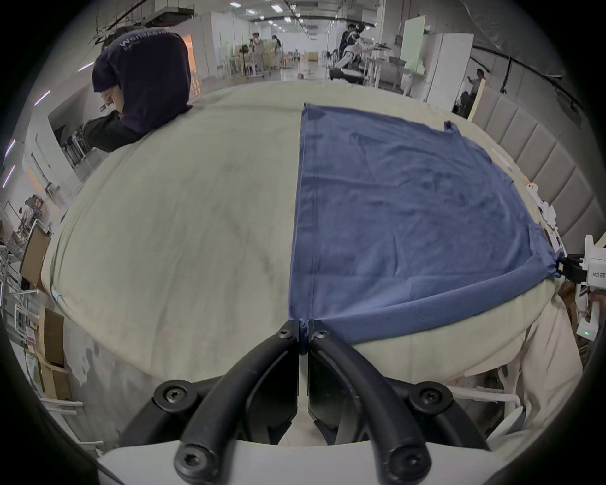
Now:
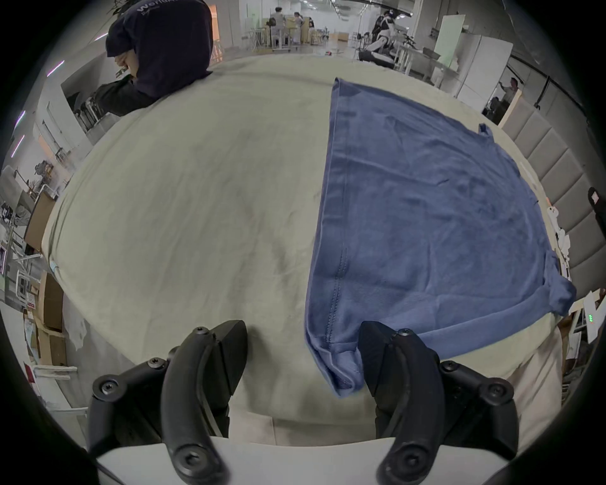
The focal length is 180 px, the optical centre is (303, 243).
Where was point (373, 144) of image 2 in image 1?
[339, 160]
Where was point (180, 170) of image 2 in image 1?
[174, 200]
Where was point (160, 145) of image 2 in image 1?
[152, 178]
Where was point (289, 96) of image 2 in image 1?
[264, 125]
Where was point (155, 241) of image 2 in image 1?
[158, 261]
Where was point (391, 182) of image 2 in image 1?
[355, 190]
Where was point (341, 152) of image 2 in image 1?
[309, 172]
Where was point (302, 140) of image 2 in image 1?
[277, 165]
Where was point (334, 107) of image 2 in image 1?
[303, 131]
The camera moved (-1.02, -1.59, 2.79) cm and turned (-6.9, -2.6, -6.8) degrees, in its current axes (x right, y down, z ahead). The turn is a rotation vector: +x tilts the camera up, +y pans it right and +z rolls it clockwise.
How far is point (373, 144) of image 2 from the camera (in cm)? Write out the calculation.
Same point in image 1: (339, 160)
Lens distortion: too large to triangulate
Depth by eye ≈ 18.9 cm
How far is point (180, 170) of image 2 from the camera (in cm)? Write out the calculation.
Same point in image 1: (174, 200)
Lens distortion: too large to triangulate
Depth by eye ≈ 17.0 cm
